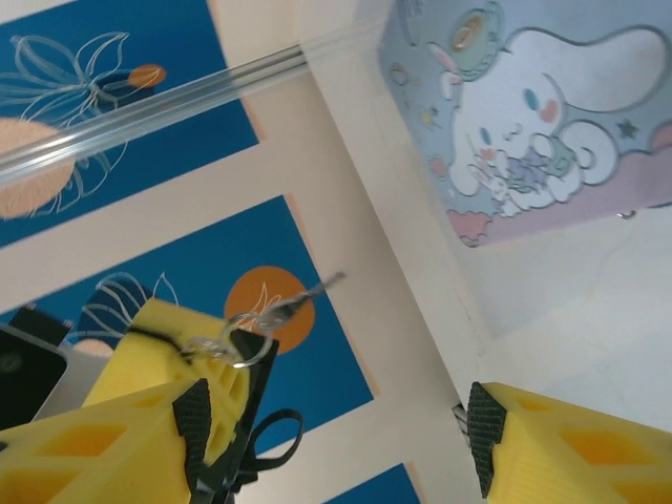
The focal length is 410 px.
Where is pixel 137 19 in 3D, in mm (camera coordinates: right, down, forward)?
(-268, -317, 557)

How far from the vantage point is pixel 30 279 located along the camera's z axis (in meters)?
0.73

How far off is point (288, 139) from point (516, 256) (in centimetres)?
55.3

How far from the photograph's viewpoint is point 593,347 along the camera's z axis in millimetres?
288

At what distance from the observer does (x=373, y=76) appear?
46.5cm

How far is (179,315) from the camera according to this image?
0.14 metres

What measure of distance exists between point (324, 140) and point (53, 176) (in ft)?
1.65

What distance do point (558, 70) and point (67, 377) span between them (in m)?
0.22

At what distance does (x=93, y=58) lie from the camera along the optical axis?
592mm

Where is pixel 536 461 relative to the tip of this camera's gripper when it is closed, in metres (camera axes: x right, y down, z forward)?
(0.031, -0.001, -0.029)

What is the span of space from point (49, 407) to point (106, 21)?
0.55 m

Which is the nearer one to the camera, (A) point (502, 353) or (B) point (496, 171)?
(B) point (496, 171)

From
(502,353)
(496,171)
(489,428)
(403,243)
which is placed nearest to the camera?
(489,428)

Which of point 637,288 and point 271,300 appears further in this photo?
point 271,300

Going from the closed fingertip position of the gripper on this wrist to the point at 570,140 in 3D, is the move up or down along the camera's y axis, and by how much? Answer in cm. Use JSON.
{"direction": "up", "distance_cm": 7.0}

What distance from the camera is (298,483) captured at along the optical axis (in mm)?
727

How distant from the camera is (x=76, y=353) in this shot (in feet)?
0.61

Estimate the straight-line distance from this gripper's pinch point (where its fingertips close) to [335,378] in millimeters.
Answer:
682

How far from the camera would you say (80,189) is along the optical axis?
0.75 m

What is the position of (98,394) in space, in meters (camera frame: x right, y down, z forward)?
(-0.069, 0.042, 0.120)

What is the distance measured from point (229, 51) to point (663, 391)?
738 millimetres

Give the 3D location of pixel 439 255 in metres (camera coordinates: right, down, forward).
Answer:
(0.129, 0.004, 0.505)

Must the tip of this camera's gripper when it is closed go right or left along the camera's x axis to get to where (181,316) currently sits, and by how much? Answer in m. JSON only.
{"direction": "left", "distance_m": 0.053}

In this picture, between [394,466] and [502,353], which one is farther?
[394,466]

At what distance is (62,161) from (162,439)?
847 millimetres

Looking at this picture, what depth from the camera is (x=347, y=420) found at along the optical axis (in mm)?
742

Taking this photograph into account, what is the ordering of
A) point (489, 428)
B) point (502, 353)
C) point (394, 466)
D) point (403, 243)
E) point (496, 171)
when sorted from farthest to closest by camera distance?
point (394, 466)
point (403, 243)
point (502, 353)
point (496, 171)
point (489, 428)
